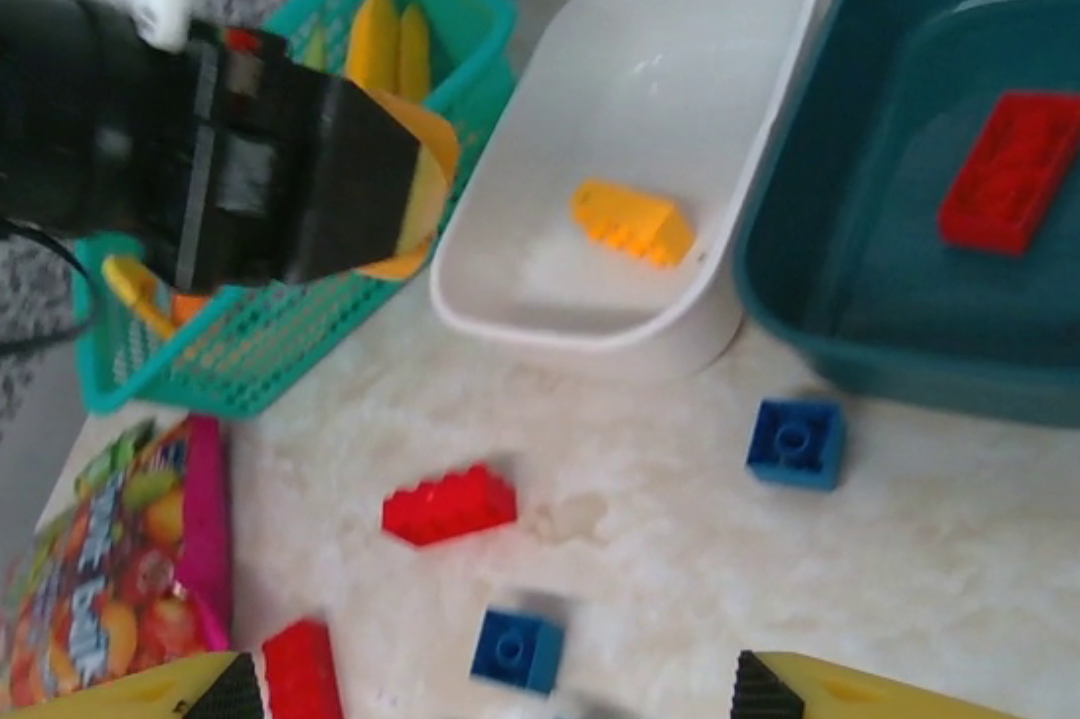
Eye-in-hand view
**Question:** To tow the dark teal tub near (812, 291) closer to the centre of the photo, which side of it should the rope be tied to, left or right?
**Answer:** left

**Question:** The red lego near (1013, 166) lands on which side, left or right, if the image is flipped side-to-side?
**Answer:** left

